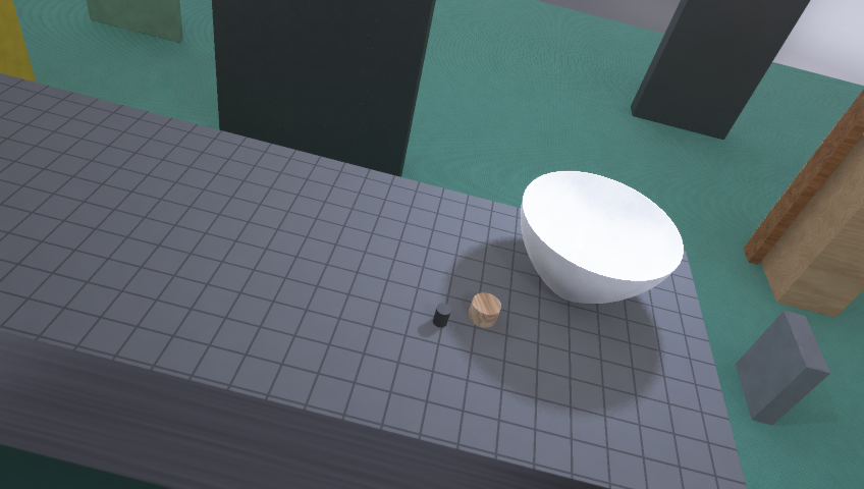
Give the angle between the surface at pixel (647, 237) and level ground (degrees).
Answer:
66°
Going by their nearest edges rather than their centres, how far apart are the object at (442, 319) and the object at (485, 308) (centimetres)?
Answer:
3.6cm
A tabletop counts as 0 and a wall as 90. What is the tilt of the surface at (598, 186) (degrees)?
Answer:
78°
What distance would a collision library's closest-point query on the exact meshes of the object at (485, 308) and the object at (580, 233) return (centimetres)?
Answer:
7.7cm
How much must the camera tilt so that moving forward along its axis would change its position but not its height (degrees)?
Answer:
41°
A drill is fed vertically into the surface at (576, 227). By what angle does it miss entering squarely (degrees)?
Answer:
54°
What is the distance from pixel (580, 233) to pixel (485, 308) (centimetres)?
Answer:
26.3cm
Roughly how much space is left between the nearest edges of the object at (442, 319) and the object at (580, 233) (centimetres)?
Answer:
14.6cm
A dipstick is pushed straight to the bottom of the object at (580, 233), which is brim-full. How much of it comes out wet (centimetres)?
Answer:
13.4cm
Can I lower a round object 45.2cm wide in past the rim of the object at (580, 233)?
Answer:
nope
